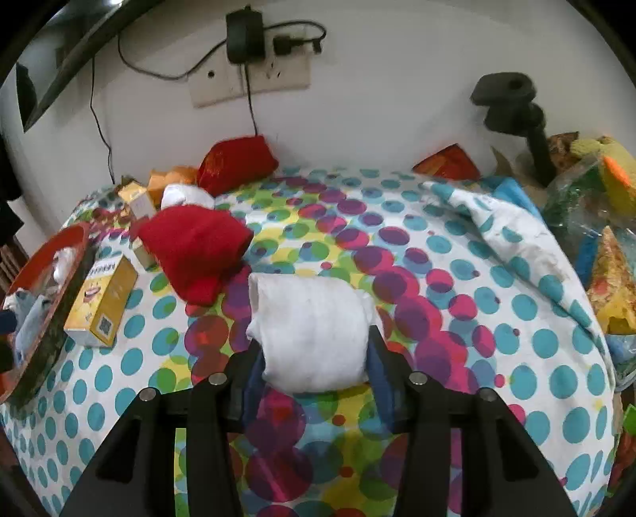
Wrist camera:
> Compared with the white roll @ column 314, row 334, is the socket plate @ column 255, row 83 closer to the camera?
No
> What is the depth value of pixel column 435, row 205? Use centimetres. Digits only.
23
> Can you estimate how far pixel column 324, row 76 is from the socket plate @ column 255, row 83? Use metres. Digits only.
0.08
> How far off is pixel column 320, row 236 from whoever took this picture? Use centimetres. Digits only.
21
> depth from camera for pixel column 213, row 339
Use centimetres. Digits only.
15
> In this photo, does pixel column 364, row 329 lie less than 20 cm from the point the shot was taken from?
Yes
